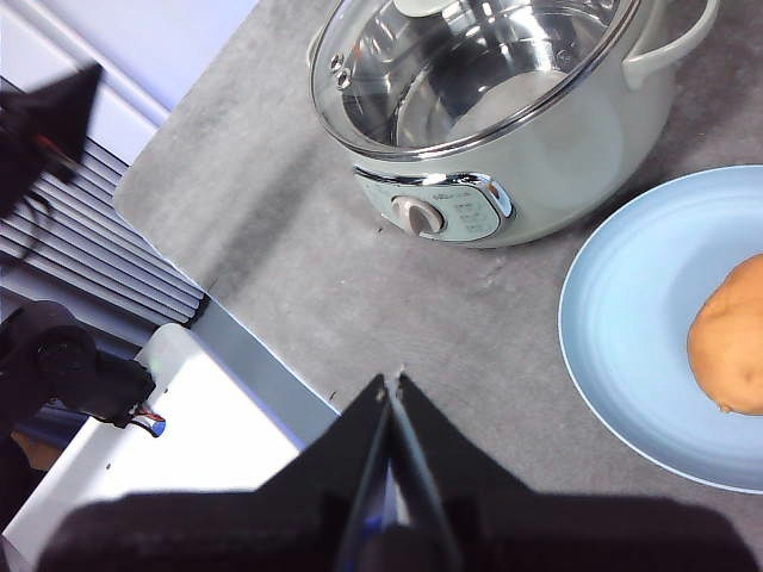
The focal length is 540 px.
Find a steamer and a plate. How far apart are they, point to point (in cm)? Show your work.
Steamer: at (560, 156), depth ≈ 32.9 cm
Plate: at (632, 346), depth ≈ 34.7 cm
Difference in the image plane ≈ 12.9 cm
Depth difference = 34.7 - 32.9 = 1.8 cm
Straight-line distance = √(difference in the image plane² + depth difference²) = √(12.9² + 1.8²) = 13.0 cm
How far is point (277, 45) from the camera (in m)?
0.737
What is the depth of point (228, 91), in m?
0.746
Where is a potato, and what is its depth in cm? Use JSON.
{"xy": [730, 340], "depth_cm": 27.7}
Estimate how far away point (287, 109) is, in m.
0.660
